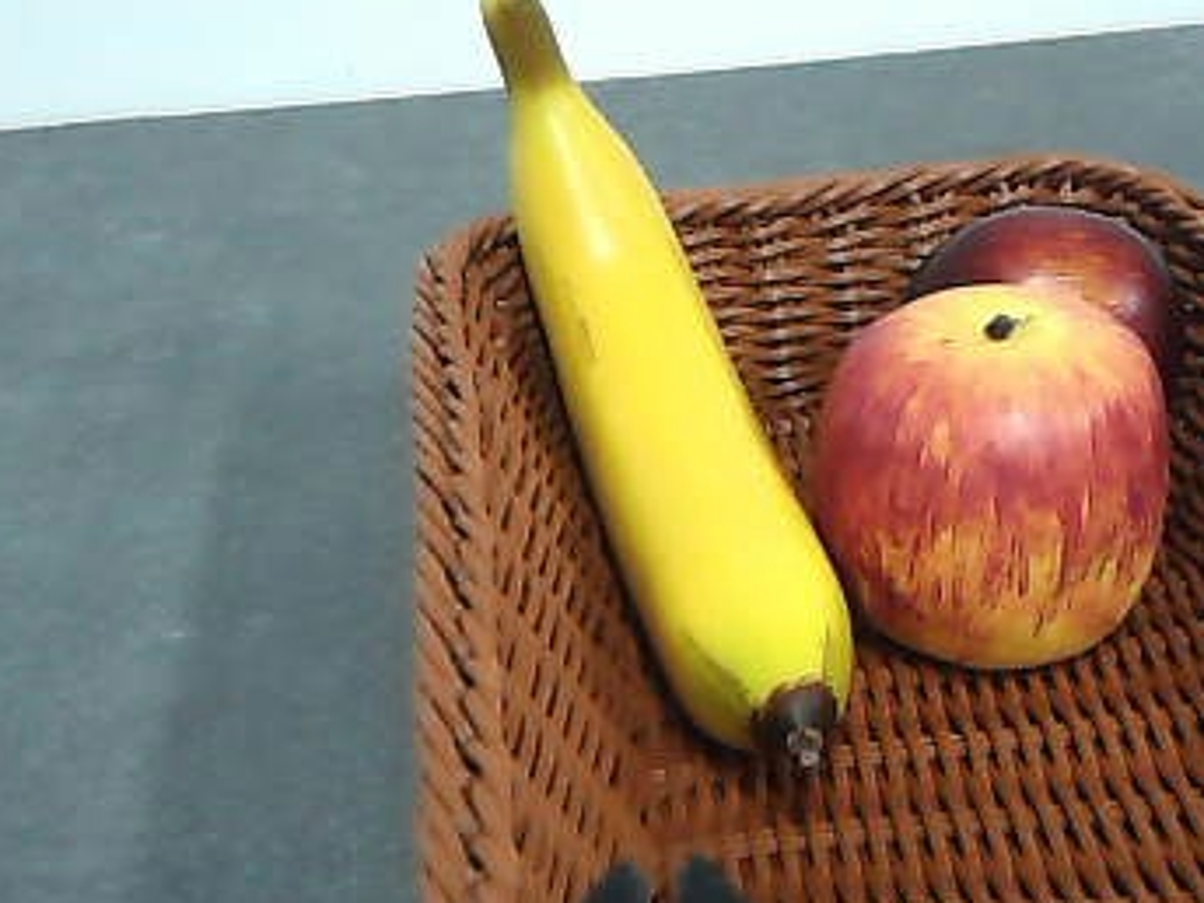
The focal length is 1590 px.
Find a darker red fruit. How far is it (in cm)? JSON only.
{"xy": [1058, 253], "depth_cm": 35.2}
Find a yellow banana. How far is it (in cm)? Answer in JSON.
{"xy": [666, 404], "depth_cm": 33.0}
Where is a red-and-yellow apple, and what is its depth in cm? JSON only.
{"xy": [995, 467], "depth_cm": 29.1}
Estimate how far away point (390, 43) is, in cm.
67.8
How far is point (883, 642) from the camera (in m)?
0.334
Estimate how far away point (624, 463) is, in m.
0.324
